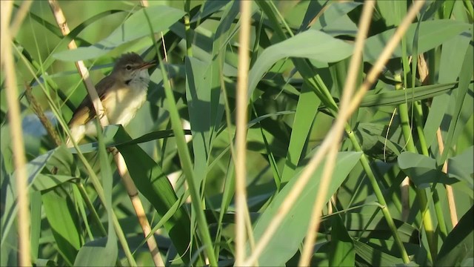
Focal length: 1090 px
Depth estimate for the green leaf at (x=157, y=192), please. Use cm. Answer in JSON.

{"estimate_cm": 93.3}

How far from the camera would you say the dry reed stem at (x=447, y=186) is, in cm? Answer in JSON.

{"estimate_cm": 96.9}

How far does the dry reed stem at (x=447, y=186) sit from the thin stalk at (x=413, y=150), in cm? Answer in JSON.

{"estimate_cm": 6.5}

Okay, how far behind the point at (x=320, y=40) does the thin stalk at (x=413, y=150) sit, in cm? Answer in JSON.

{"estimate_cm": 12.9}

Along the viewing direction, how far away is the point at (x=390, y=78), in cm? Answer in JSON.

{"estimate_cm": 97.8}

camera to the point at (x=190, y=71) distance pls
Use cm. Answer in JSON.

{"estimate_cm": 91.1}

